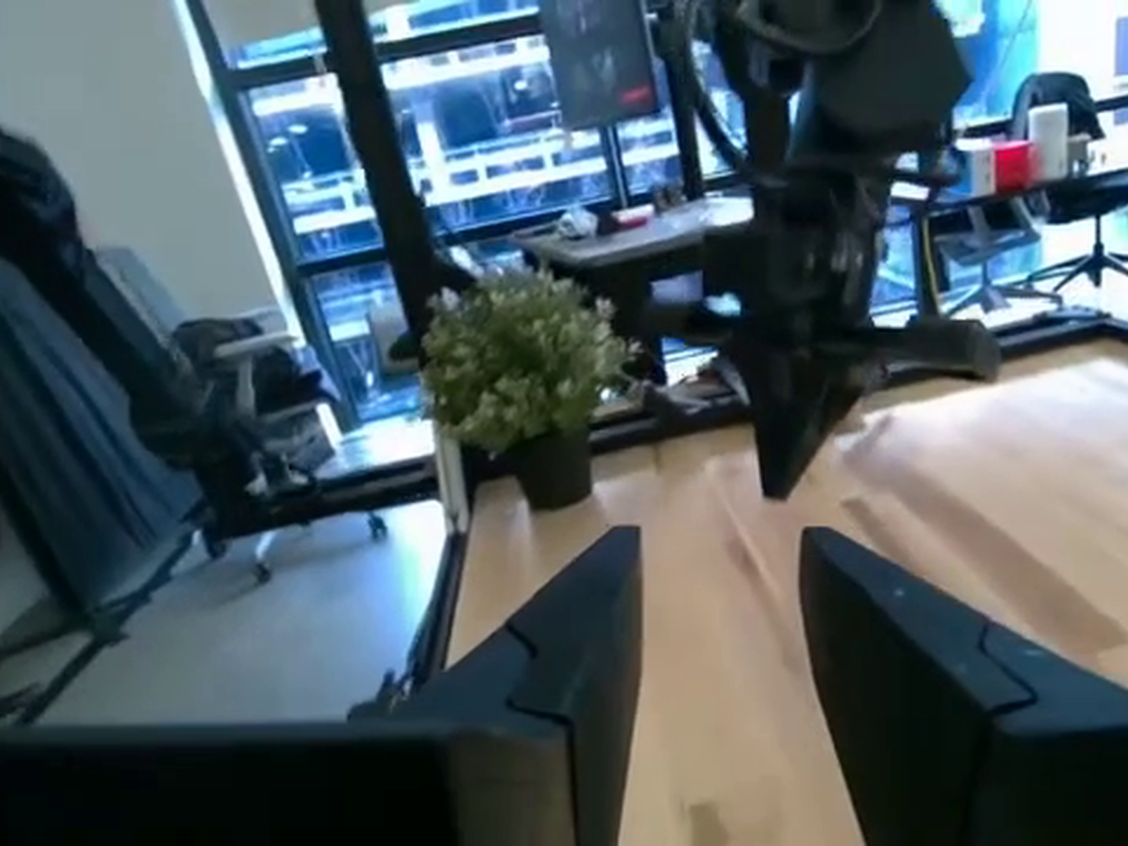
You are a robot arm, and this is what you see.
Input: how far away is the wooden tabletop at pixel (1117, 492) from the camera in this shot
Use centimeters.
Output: around 56.6 centimeters
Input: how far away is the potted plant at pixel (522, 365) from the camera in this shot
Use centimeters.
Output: around 63.9 centimeters
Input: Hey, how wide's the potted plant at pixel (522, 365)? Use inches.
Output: around 6.0 inches
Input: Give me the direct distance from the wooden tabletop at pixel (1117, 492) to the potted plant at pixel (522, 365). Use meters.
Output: around 0.475 meters
